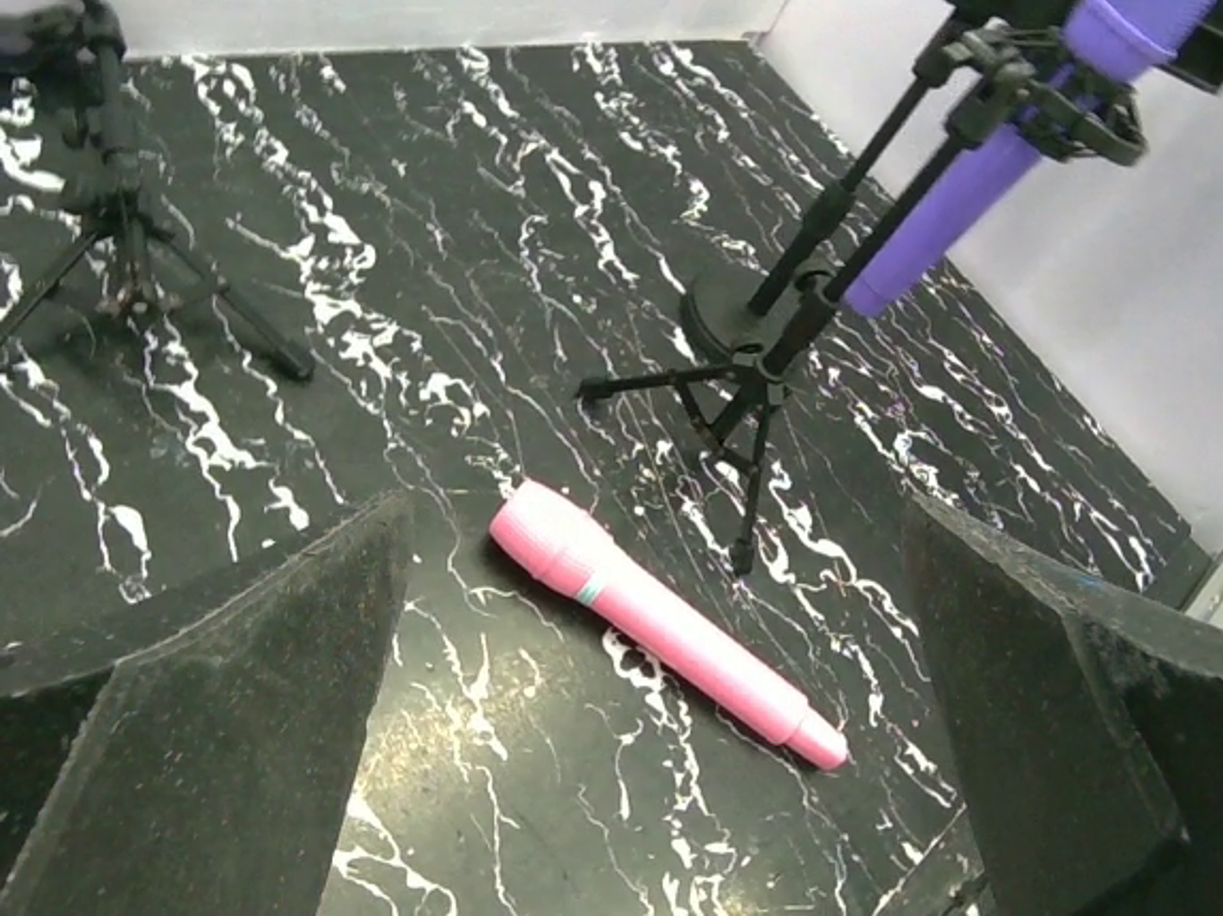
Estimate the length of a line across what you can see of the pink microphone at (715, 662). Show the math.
Physical span ≈ 23.6 cm
Edge pixels: (503, 503), (844, 759)
Span in pixels = √((844 − 503)² + (759 − 503)²) = 426 px
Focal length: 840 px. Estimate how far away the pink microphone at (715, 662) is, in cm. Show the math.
Distance from the camera = focal length × physical span ÷ span in pixels = 840 × 23.6 ÷ 426 = 46.5 cm
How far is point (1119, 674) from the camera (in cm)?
8.0
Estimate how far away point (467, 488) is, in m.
0.49
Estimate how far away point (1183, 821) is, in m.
0.07
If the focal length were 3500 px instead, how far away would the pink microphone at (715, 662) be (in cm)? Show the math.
Distance from the camera = focal length × physical span ÷ span in pixels = 3500 × 23.6 ÷ 426 = 193.9 cm
